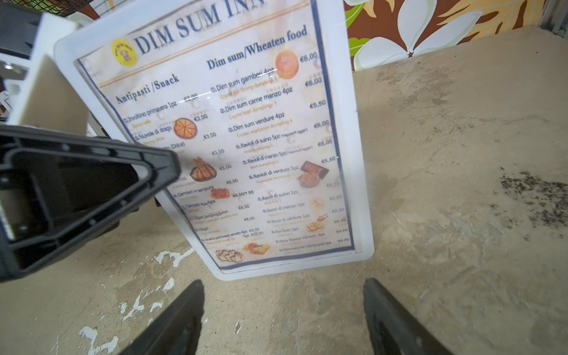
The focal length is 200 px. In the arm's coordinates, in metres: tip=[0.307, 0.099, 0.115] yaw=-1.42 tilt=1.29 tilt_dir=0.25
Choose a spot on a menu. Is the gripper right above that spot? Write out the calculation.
Menu: at (211, 85)
Going straight down, the gripper lands at: (324, 337)
Offset right in the image ≈ -0.025 m
Offset up in the image ≈ 0.091 m
Image right, in the arm's axes = (cos(yaw), sin(yaw)) = (cos(-1.42), sin(-1.42)) = (0.150, -0.989)
Image up, in the arm's axes = (-sin(yaw), cos(yaw)) = (0.989, 0.150)
Move = offset right * image right + offset up * image up = -0.025 * (0.150, -0.989) + 0.091 * (0.989, 0.150) = (0.086, 0.038) m
Goal = tip + move = (0.307, 0.099) + (0.086, 0.038) = (0.393, 0.137) m
Distance to move = sqrt(0.086^2 + 0.038^2) = 0.094 m
Lined up (within 0.02 m)? 0.094 >= 0.02, so no
